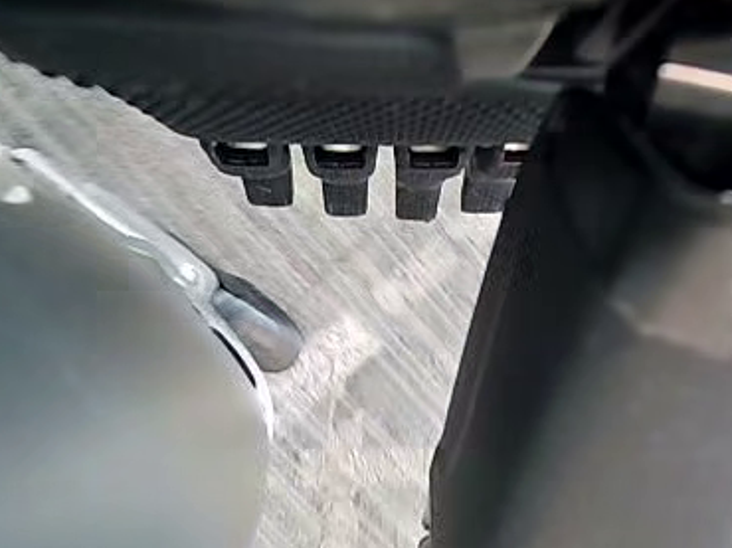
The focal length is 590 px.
Does the surface at column 91, row 365 appear closer to the camera than the surface at column 349, row 420 in this picture?
Yes

i need the depth for the surface at column 22, row 509
Answer in cm.
~8.3 centimetres

Please report the distance between the lens and the surface at column 384, row 541. Answer in cm.
~62.9 centimetres

For this image, determine the depth of the surface at column 129, row 485. Answer in cm.
~10.5 centimetres

Is the surface at column 115, row 459 less than 14 centimetres out from the lens?
Yes

